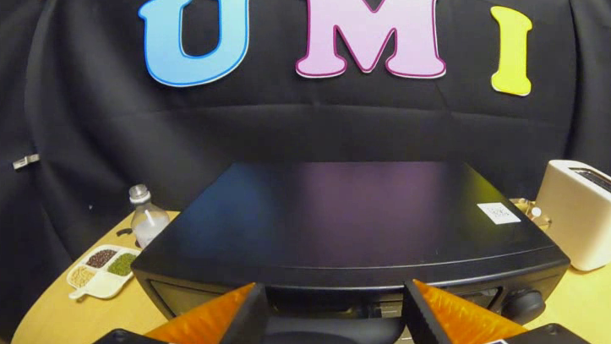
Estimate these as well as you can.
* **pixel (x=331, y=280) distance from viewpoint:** 0.15 m
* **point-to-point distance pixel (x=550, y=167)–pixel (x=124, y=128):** 1.01 m
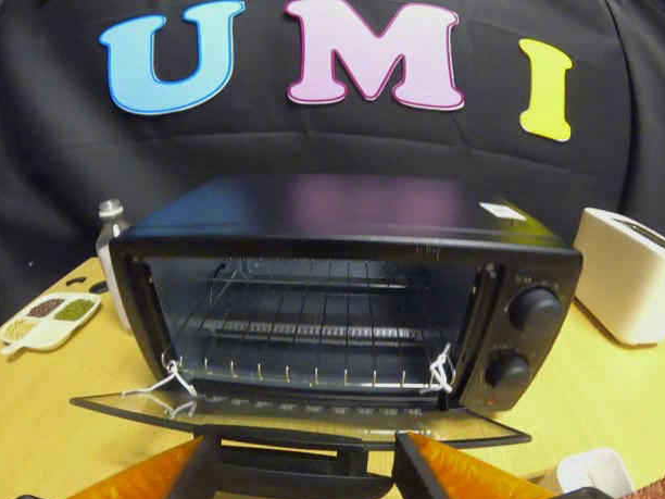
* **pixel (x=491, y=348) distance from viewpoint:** 0.21 m
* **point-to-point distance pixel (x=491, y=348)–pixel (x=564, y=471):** 0.12 m
